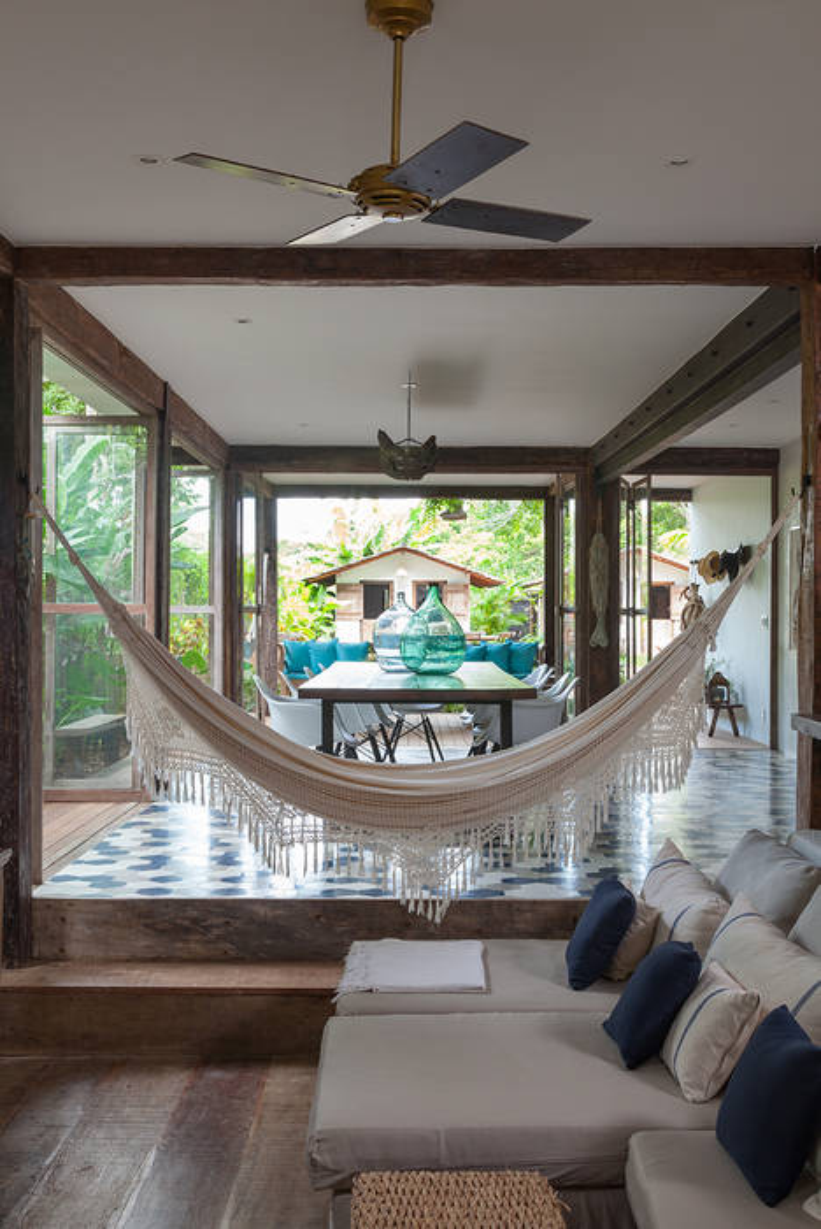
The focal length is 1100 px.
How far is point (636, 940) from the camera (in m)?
2.719
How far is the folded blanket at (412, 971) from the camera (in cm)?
287.1
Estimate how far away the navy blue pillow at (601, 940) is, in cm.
268.9
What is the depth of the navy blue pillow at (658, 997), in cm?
226.8
